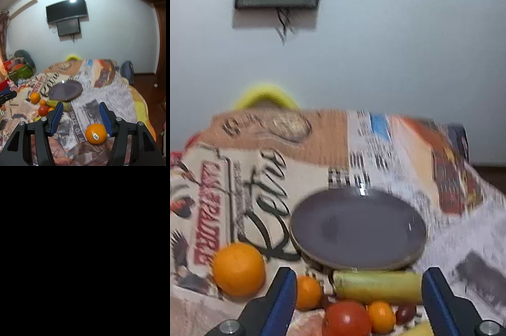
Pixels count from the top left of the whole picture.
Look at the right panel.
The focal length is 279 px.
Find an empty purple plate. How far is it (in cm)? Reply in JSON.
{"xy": [358, 227], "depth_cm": 40.5}
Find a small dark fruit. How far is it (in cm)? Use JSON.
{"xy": [406, 312], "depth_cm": 28.5}
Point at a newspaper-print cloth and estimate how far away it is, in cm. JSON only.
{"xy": [496, 237], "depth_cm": 42.6}
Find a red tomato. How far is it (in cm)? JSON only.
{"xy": [347, 326], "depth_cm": 23.6}
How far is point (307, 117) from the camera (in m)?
0.705
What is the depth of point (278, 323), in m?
0.088
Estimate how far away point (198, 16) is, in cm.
94.0
